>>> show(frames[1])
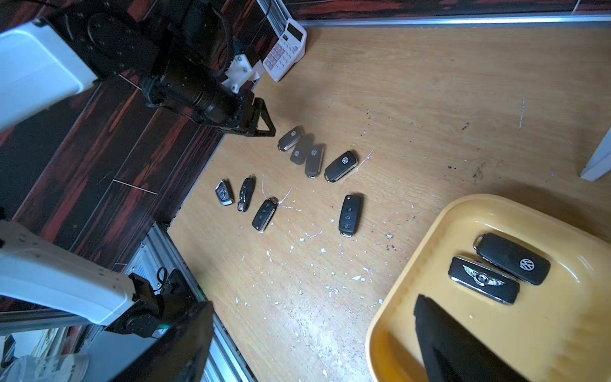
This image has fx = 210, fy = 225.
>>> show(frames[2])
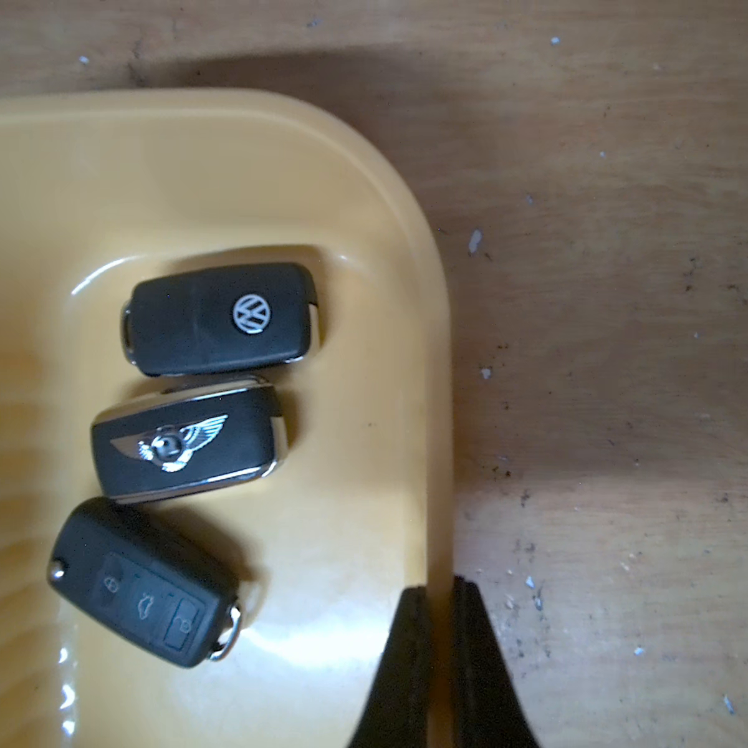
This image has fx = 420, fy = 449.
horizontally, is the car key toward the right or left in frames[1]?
right
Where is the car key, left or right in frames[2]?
left
